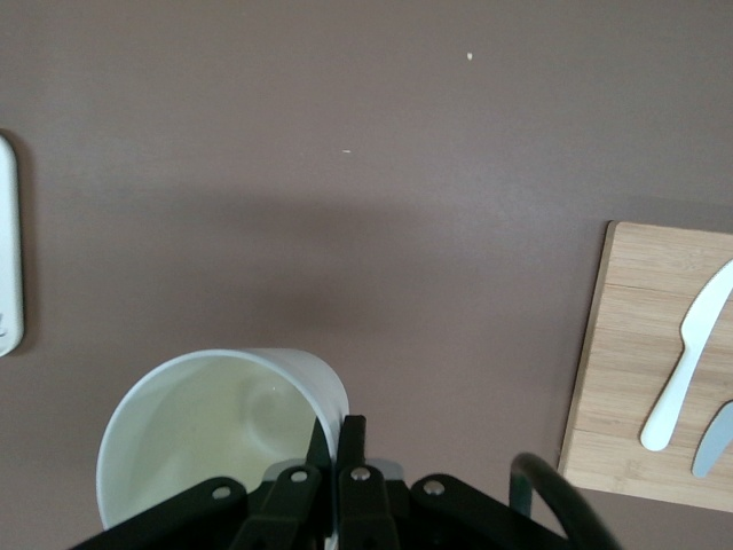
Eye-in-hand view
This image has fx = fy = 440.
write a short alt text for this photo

a black robot gripper grasps a white container near a wooden board with pale knives on it.

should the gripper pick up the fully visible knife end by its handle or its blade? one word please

handle

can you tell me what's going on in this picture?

a black gripper is holding the rim of a white, cup-like container over a plain brownish-grey surface. on the right there's a light wooden board with two pale knives on it, partly cut off by the edge of the photo. part of a white object with rounded corners shows at the left edge.

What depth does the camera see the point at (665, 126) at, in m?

approx. 0.356 m

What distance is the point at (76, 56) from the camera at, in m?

approx. 0.388 m

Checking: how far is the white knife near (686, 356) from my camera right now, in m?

approx. 0.366 m

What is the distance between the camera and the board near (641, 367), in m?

approx. 0.372 m

